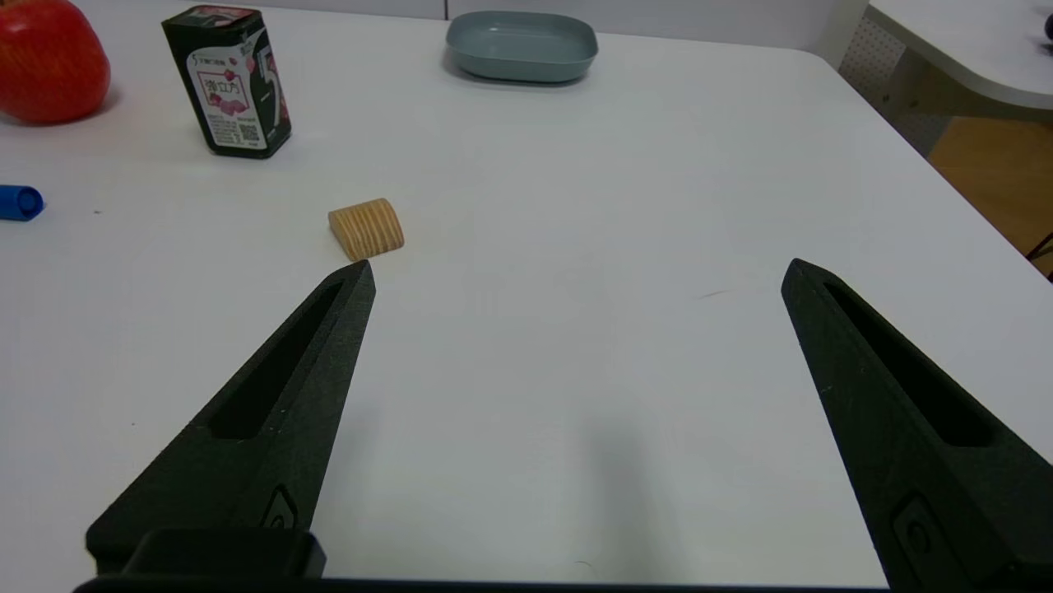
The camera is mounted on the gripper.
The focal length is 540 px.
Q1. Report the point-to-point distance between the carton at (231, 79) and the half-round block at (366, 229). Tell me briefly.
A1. ~13.2 centimetres

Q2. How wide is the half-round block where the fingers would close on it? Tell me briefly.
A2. Around 3.3 centimetres, I'd say.

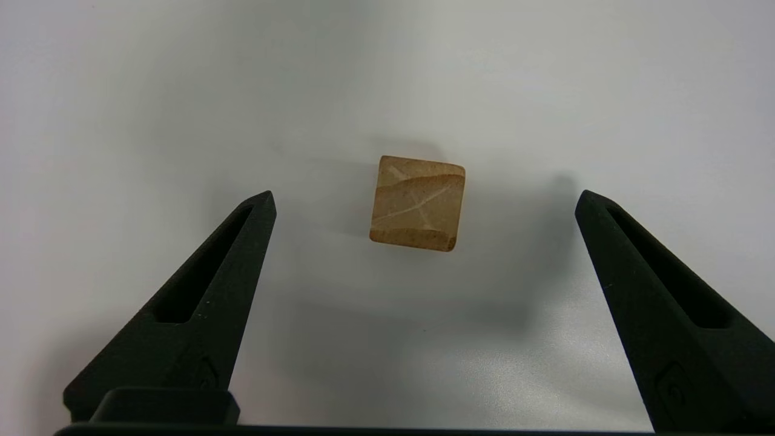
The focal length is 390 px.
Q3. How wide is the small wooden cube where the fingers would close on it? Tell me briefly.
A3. Around 2.4 centimetres, I'd say.

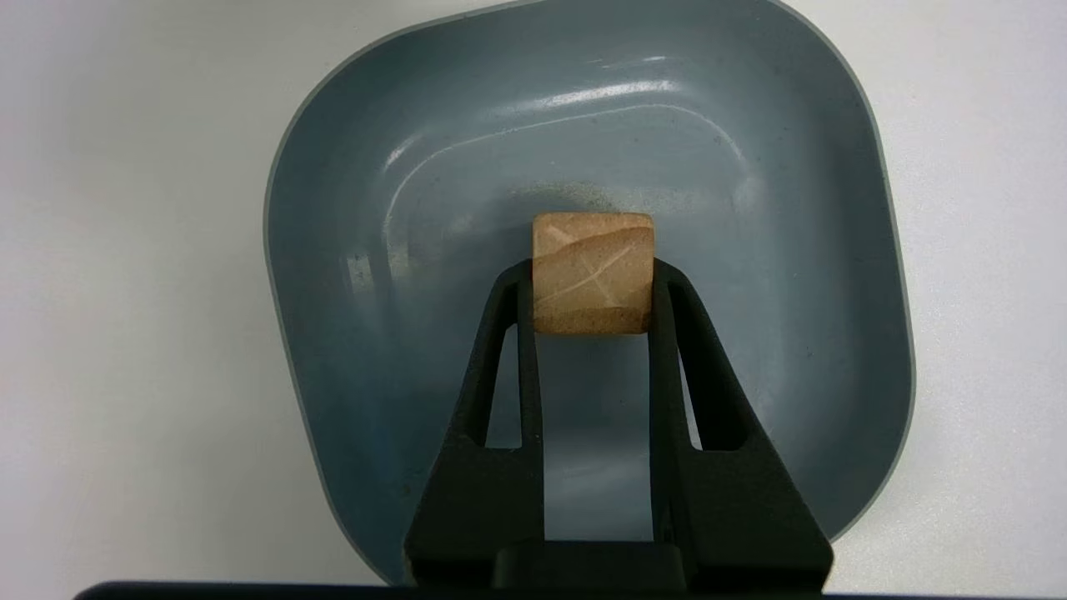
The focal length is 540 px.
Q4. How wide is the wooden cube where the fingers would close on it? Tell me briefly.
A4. Around 2.4 centimetres, I'd say.

